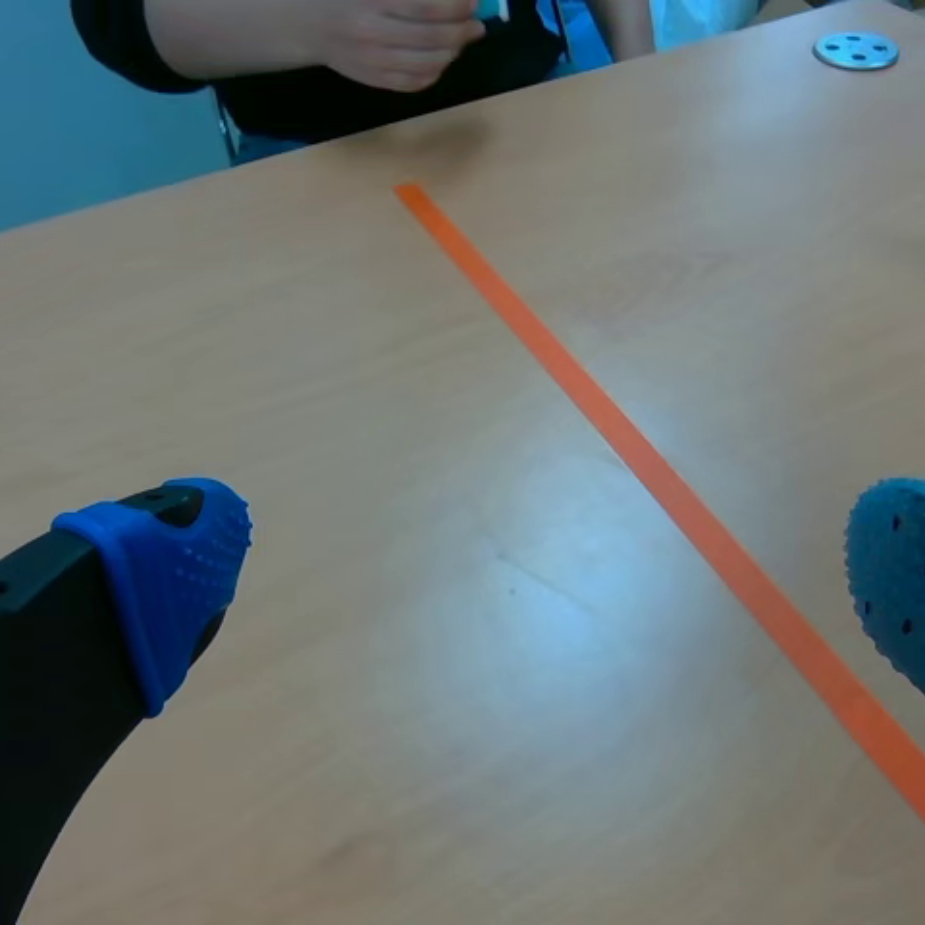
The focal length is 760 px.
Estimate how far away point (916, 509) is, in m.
0.095
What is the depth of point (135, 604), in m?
0.089
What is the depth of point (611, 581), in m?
0.362
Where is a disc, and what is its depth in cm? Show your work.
Pixel: (858, 51)
Edge pixels: (814, 51), (897, 51)
Size in pixels = 897 - 814 = 83 px
Real size ≈ 7.7 cm
Depth = focal length · real size / size in pixels = 760 · 7.7 / 83 = 70.5 cm
